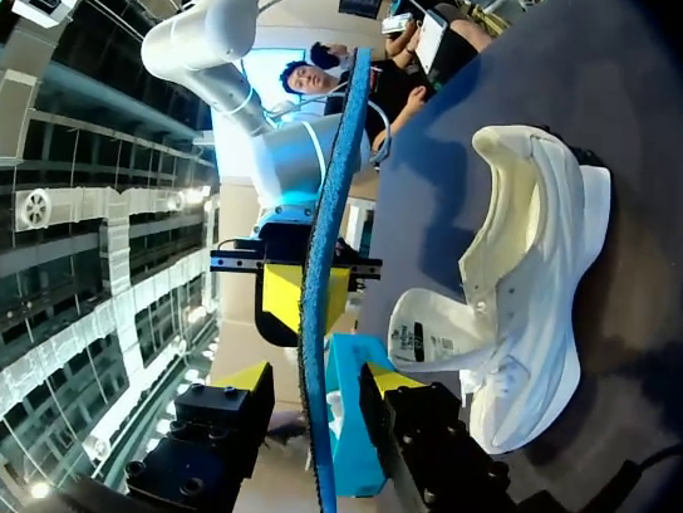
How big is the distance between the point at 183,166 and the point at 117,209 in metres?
2.83

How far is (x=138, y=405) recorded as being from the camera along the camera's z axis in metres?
3.73

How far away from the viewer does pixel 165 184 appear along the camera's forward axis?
513.1 cm

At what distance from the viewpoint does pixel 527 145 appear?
137 mm

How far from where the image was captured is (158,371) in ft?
15.47

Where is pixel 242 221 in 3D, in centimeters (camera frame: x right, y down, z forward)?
(-91.5, -32.7, 234.6)

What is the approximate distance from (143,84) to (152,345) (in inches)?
223.64

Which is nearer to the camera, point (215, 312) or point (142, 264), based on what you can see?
point (142, 264)

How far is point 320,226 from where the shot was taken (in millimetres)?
80

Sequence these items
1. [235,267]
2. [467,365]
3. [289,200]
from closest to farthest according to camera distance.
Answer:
[467,365], [235,267], [289,200]

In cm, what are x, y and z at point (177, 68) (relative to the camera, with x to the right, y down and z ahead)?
(-25.4, -30.9, 28.6)

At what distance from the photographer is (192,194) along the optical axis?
237.15 inches

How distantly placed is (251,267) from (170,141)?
6680mm

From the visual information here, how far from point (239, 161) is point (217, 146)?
0.22 metres

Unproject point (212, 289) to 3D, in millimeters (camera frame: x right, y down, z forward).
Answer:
(-3478, 900, 6573)

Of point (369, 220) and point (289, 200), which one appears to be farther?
point (369, 220)

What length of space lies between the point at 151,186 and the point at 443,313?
605.9cm

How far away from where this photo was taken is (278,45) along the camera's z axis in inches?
66.36

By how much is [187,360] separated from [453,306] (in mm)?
7425

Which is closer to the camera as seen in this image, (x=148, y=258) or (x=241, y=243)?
(x=241, y=243)

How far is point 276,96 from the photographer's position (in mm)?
1478

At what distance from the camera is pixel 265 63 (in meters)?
1.30

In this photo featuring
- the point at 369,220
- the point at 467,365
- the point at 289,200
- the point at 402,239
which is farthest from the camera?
the point at 369,220
